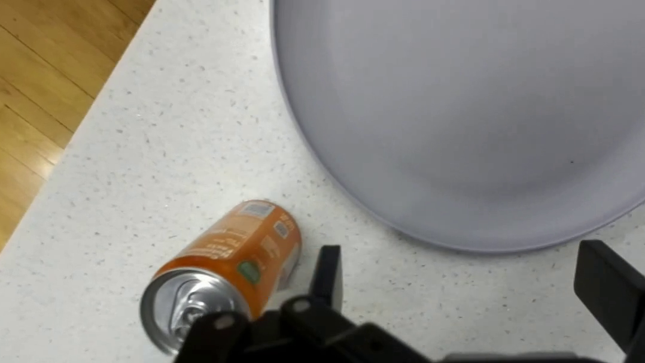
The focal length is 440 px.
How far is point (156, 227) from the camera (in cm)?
29.4
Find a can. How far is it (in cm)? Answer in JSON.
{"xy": [241, 245], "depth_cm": 21.8}
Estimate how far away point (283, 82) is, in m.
0.258
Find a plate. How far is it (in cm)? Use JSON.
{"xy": [499, 120], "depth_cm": 26.2}
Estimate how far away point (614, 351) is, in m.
0.306
